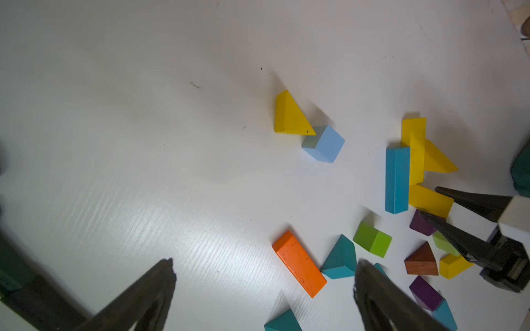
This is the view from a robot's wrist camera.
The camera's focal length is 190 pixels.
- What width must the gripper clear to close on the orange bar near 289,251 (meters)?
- 0.028 meters
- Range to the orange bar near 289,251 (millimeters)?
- 224 millimeters
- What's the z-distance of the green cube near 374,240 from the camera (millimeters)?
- 244 millimeters
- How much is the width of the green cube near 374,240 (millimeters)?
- 28 millimeters
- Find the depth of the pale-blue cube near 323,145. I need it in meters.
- 0.201 meters
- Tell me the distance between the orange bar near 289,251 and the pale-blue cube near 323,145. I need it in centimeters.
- 12.4 centimeters
